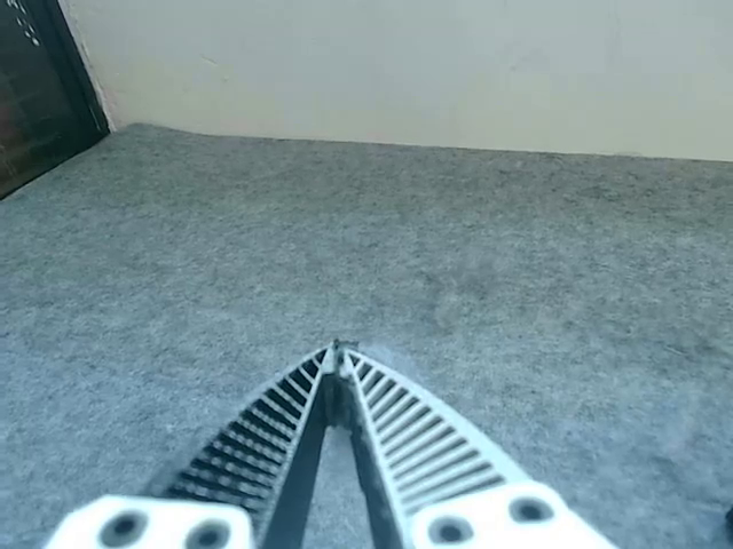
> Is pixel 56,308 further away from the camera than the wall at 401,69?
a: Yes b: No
b
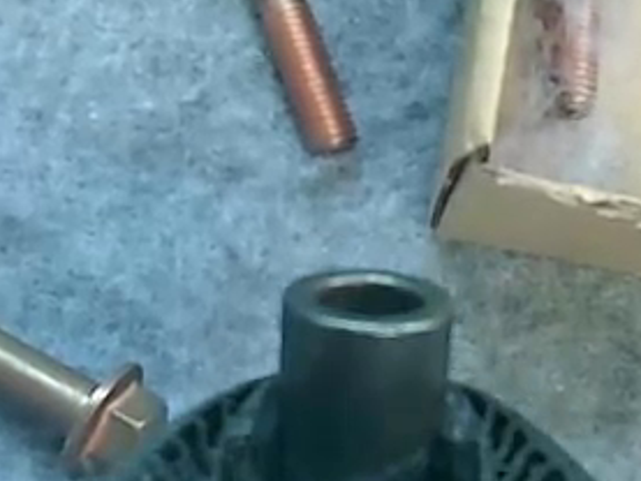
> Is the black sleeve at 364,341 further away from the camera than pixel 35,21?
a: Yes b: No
b
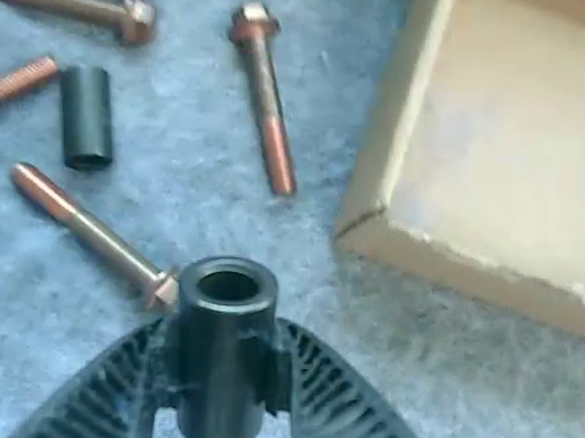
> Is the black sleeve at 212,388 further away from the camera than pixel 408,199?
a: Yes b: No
b
